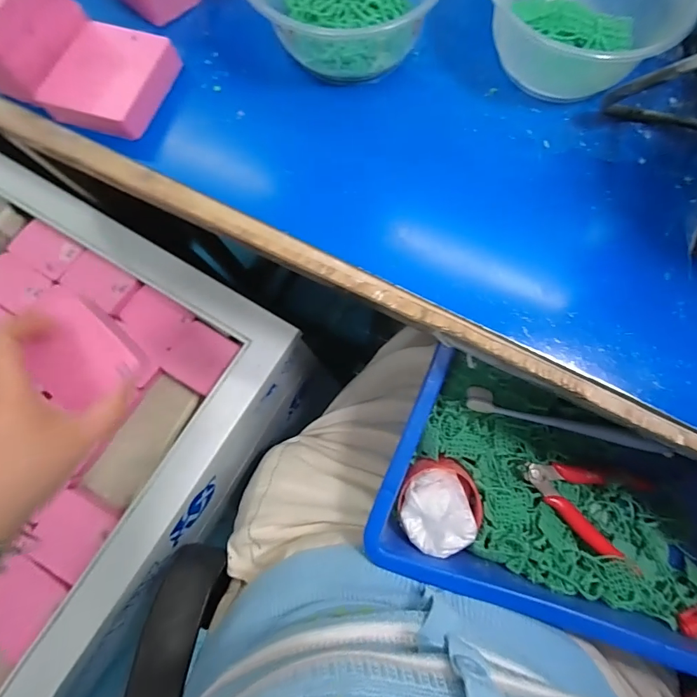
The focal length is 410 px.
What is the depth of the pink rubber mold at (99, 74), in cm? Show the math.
Edges: (138, 30), (81, 127)
Real size ≈ 7.8 cm
Size in the image = sqrt((138 - 81)^2 + (127 - 30)^2) = 113 px
Distance from the camera = focal length * real size / size in the image = 410 * 7.8 / 113 = 28.3 cm
